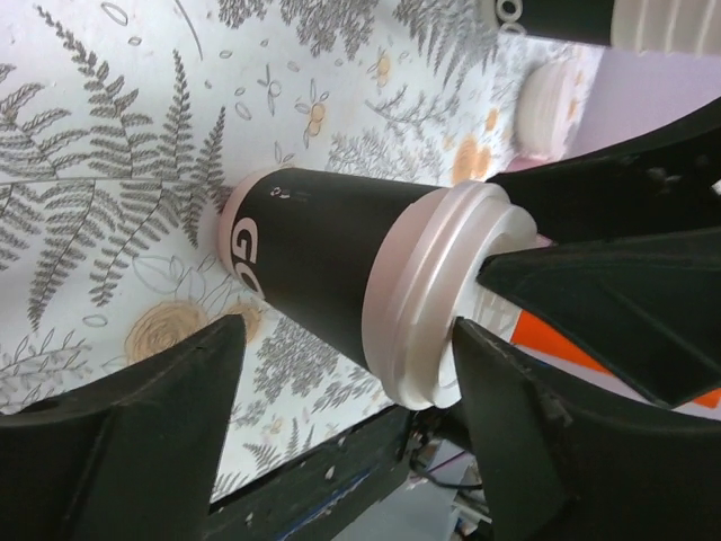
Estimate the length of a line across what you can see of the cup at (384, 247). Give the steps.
Actual span ≈ 6.8 cm
Endpoints: (316, 334), (432, 186)
Span in the image = √((432 − 316)² + (334 − 186)²) = 188 px
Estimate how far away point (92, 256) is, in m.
0.162
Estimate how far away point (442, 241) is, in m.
0.130
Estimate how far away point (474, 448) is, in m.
0.125
